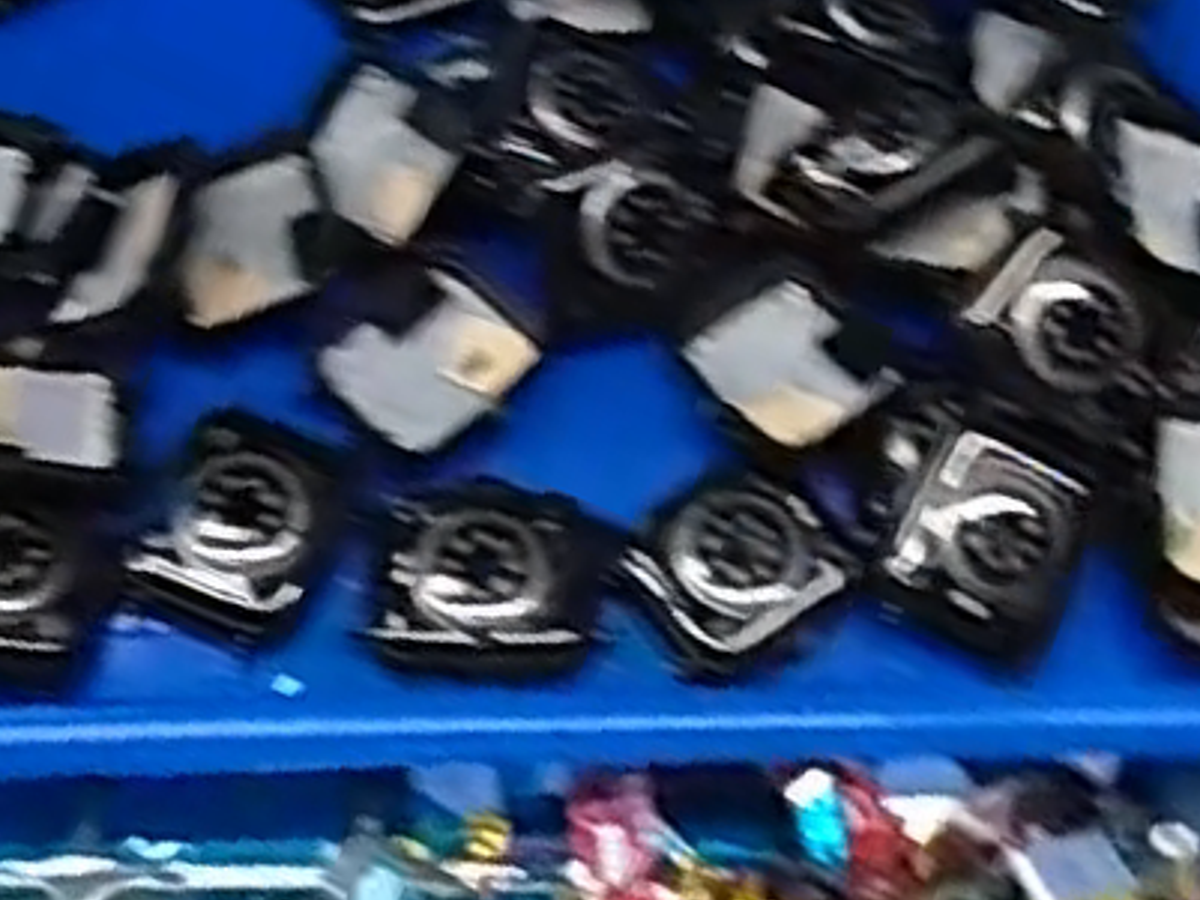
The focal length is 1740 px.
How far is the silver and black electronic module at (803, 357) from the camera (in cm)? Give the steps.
Edges: (721, 290), (855, 423)
Physical size ≈ 3.7 cm
Apparent size = sqrt((855 - 721)^2 + (423 - 290)^2) = 189 px
Depth = focal length * physical size / apparent size = 1740 * 3.7 / 189 = 34.1 cm
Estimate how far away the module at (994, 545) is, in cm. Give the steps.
Edges: (1024, 450), (940, 638)
Physical size ≈ 3.9 cm
Apparent size = sqrt((1024 - 940)^2 + (638 - 450)^2) = 206 px
Depth = focal length * physical size / apparent size = 1740 * 3.9 / 206 = 32.9 cm
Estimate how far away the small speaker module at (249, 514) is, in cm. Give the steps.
Edges: (291, 430), (194, 625)
Physical size ≈ 4.1 cm
Apparent size = sqrt((291 - 194)^2 + (625 - 430)^2) = 218 px
Depth = focal length * physical size / apparent size = 1740 * 4.1 / 218 = 32.7 cm
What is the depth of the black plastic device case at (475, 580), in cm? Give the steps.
Edges: (371, 577), (609, 577)
Physical size ≈ 4.4 cm
Apparent size = 609 - 371 = 238 px
Depth = focal length * physical size / apparent size = 1740 * 4.4 / 238 = 32.2 cm
